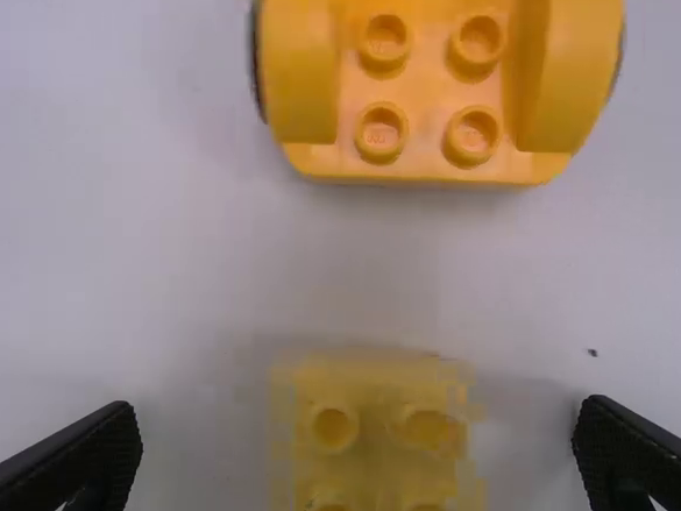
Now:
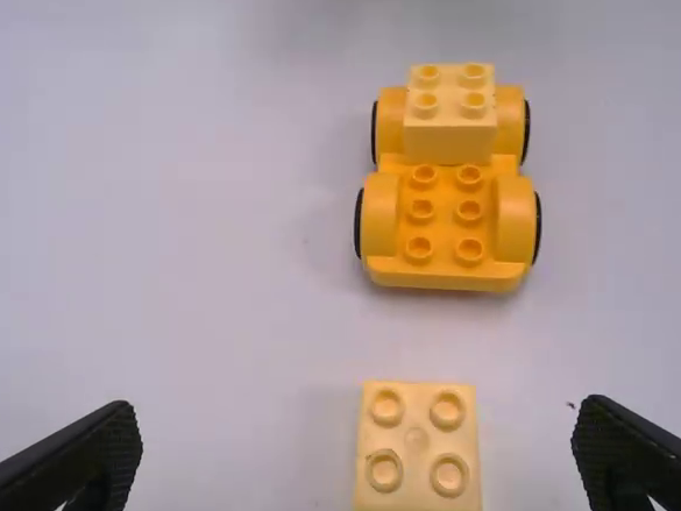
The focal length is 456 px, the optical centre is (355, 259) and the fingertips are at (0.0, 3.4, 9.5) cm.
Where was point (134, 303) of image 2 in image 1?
out of view
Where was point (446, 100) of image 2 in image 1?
out of view
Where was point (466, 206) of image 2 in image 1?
[473, 30]
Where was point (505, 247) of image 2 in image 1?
[540, 128]
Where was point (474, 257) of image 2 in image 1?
[480, 146]
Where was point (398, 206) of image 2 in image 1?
[338, 33]
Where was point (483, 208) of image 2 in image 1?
[506, 36]
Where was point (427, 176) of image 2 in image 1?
out of view
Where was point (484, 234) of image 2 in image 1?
[504, 95]
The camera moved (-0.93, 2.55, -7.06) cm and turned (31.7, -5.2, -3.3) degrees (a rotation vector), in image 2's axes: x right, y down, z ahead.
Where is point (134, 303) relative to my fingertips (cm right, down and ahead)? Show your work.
Match in image 1: out of view, so can't triangulate
Estimated depth ≈ 17.5 cm
Right of the camera = (x − centre x) × depth / focal length = (134 − 355) × 17.5 / 456 = -8.5 cm
Down from the camera = (y − centre y) × depth / focal length = (303 − 259) × 17.5 / 456 = 1.7 cm
From the fingertips = (right, down, depth) − fingertips = (-8.5, 1.7, 17.5) − (0.0, 3.4, 9.5) = (-8.5, -1.7, 8.0) cm
Between the fingers? no
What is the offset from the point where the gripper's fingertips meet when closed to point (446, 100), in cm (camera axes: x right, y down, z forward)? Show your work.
Match in image 1: out of view, so can't triangulate
Estimated depth ≈ 15.9 cm
Right of the camera = (x − centre x) × depth / focal length = (446 − 355) × 15.9 / 456 = 3.2 cm
Down from the camera = (y − centre y) × depth / focal length = (100 − 259) × 15.9 / 456 = -5.5 cm
From the fingertips = (right, down, depth) − fingertips = (3.2, -5.5, 15.9) − (0.0, 3.4, 9.5) = (3.2, -8.9, 6.4) cm
Between the fingers? no
